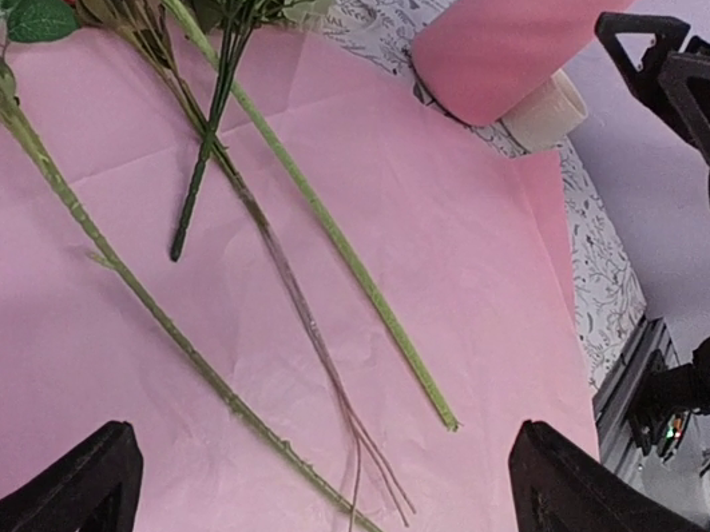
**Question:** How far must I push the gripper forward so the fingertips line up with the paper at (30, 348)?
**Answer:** Around 0.055 m.

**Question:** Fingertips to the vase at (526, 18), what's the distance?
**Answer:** Around 0.382 m.

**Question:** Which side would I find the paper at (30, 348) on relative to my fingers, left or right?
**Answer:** Left.

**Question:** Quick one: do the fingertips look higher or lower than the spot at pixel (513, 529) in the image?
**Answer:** Higher.

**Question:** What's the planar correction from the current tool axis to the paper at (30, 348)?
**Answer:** 0.121 m left / 0.026 m down.

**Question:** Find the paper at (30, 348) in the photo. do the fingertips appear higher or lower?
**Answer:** Lower.

